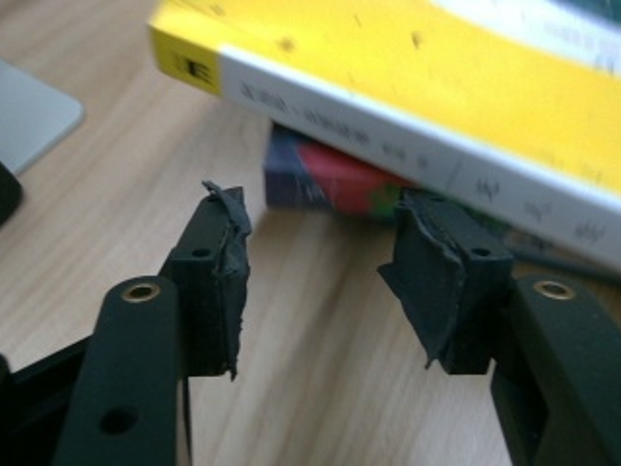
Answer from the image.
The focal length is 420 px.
Seen from the camera, the dark-spined book near 319,173 lies at a depth of 98 millimetres.
The distance from the camera to the spot at 301,30 comes out to 95 millimetres.
Measured from the camera, the closer of the spot at 113,61 and the spot at 214,352 is the spot at 214,352.
The spot at 167,148 is at a depth of 175 millimetres.
The estimated depth of the spot at 148,249 from the camera is 150 millimetres.
Along the camera's viewing axis, the spot at 484,208 is 88 millimetres out.
